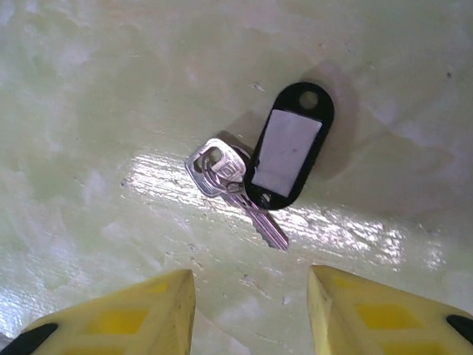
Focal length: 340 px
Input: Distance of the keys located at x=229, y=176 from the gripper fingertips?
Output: Something like 51 mm.
